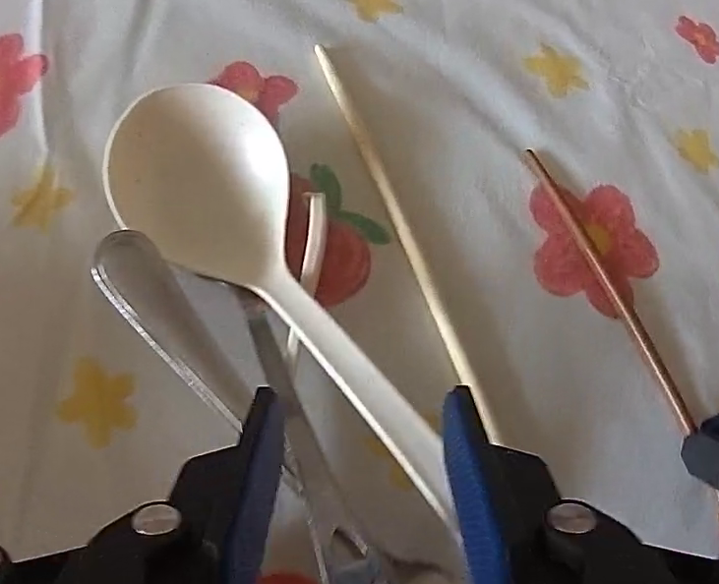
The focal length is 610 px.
Query: Tell me the distance from the viewpoint to pixel (676,188).
Result: Approximately 22.7 cm.
Query: Please tell me the depth of pixel (53,322) as seen from the camera.
Result: Approximately 17.0 cm.
Query: What depth does the camera see pixel (209,421) at?
Result: Approximately 16.7 cm.
